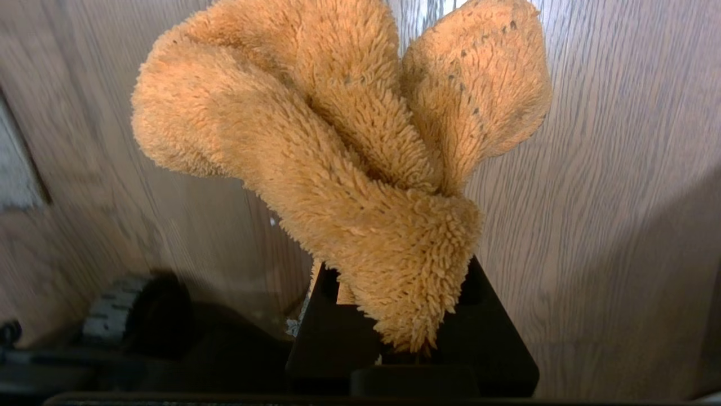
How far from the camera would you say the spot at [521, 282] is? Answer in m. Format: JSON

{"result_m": 0.497}

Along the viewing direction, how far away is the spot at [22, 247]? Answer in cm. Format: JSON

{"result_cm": 53.2}

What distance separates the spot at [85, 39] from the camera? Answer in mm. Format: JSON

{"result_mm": 401}

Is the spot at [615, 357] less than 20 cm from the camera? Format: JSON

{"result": false}

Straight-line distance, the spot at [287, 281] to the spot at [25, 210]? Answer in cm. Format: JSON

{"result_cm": 37.7}

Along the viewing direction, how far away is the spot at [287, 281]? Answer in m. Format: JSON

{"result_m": 0.516}

